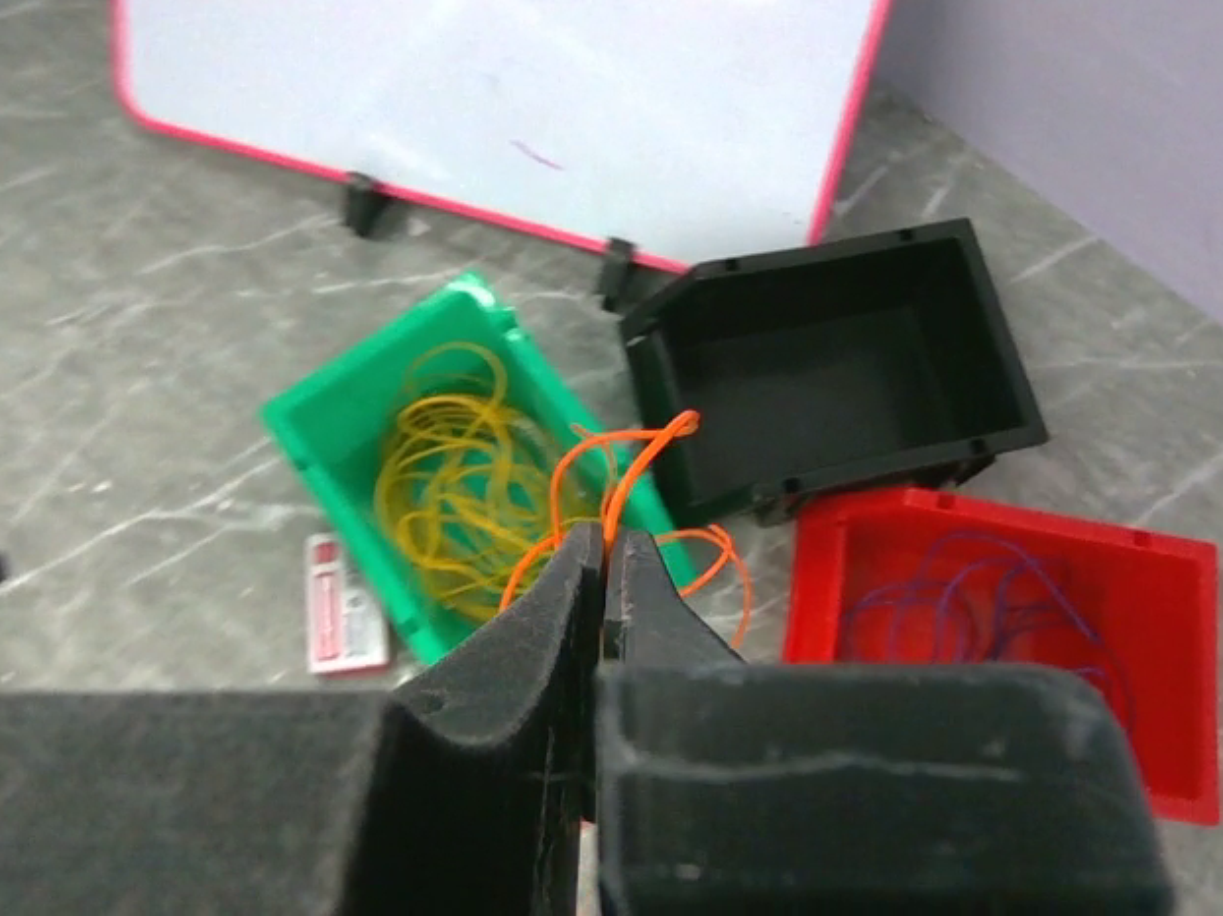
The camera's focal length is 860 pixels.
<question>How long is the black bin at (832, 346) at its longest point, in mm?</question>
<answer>Around 183 millimeters, longest side.</answer>
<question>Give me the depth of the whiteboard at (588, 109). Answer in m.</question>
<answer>Estimated at 0.437 meters.</answer>
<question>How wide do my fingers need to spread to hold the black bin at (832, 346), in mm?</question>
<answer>The black bin at (832, 346): about 119 millimeters.</answer>
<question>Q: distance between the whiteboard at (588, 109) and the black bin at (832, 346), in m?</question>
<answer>It's about 0.185 meters.</answer>
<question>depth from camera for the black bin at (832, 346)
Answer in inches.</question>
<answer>19.1 inches.</answer>
